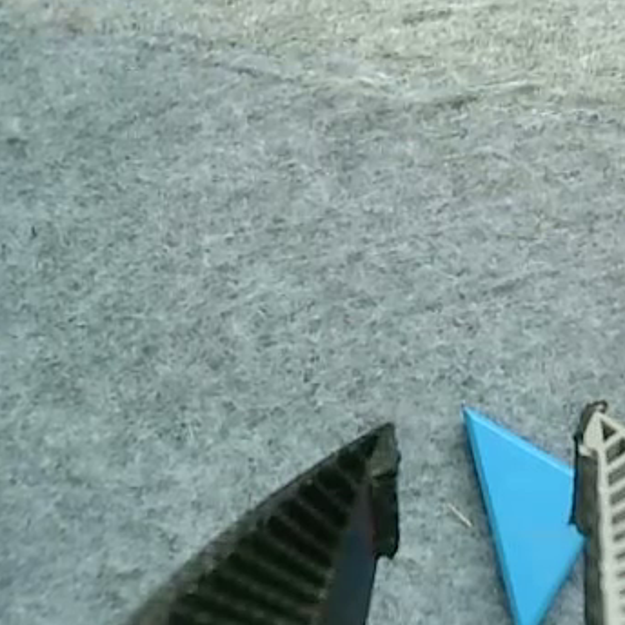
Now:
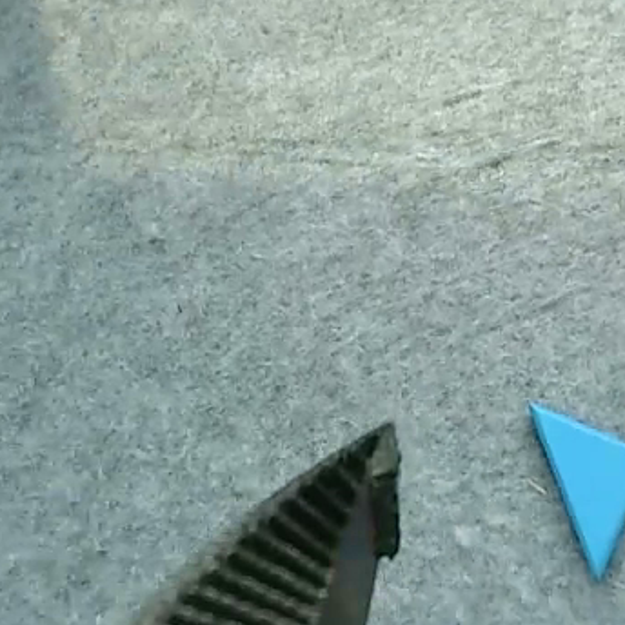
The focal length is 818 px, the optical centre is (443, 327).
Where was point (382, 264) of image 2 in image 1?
[301, 208]
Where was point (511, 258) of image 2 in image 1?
[463, 223]
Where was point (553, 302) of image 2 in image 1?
[509, 284]
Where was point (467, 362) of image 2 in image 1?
[393, 346]
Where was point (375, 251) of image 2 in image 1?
[294, 191]
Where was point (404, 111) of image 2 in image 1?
[352, 23]
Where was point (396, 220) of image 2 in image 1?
[326, 156]
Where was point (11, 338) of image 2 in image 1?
out of view
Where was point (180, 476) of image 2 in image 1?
[4, 448]
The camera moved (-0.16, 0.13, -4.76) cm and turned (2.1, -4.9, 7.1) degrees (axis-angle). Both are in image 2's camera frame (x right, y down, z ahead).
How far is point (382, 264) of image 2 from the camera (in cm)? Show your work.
Match in image 1: (301, 208)
Lens distortion: small
Corrected for the turn = (301, 208) rotated by (-2.1, 4.9, -7.1) degrees = (361, 253)
Shift in x = 361 - 382 = -21 px
Pixels from centre = 361 - 443 = -82 px
Depth = (focal length * move right - pixels from centre * move ahead) / shift = (818 * (-0.16) - (-82) * (-4.76)) / (-21) = (-130.88 - 390.32) / (-21) = -521.2 / (-21) = 24.8 cm
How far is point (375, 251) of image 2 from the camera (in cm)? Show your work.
Match in image 1: (294, 191)
Lens distortion: small
Corrected for the turn = (294, 191) rotated by (-2.1, 4.9, -7.1) degrees = (352, 238)
Shift in x = 352 - 375 = -23 px
Pixels from centre = 352 - 443 = -91 px
Depth = (focal length * move right - pixels from centre * move ahead) / shift = (818 * (-0.16) - (-91) * (-4.76)) / (-23) = (-130.88 - 433.16) / (-23) = -564.04 / (-23) = 24.5 cm
